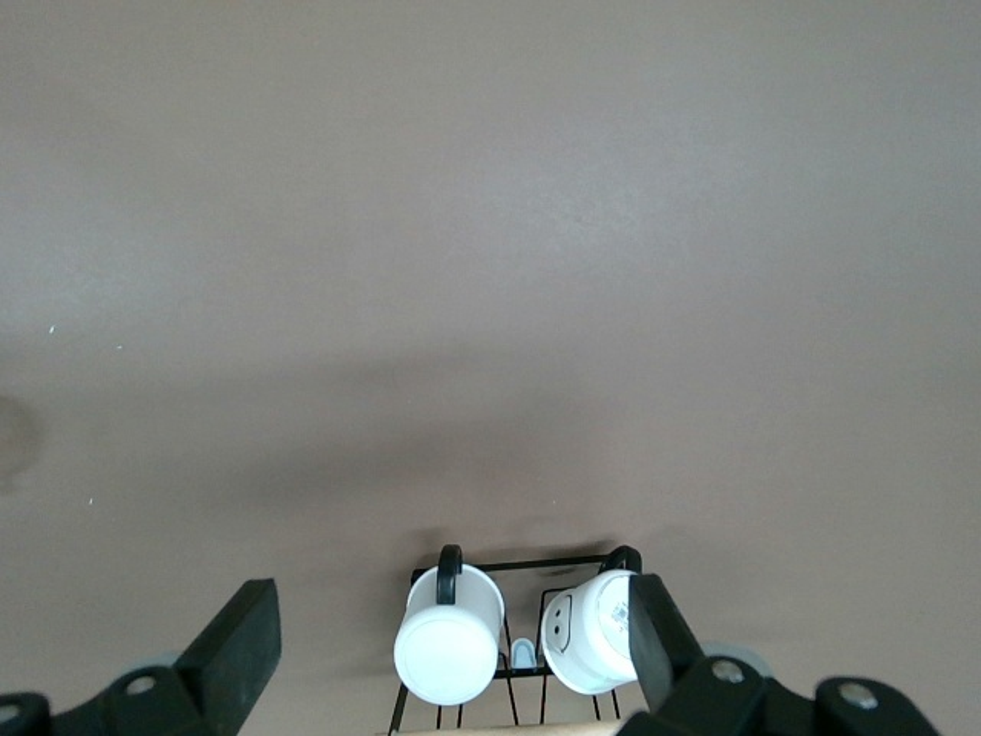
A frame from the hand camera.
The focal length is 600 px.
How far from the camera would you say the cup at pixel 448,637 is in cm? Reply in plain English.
Looks like 48.1 cm.

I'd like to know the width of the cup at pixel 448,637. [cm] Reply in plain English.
It's about 8.1 cm across.

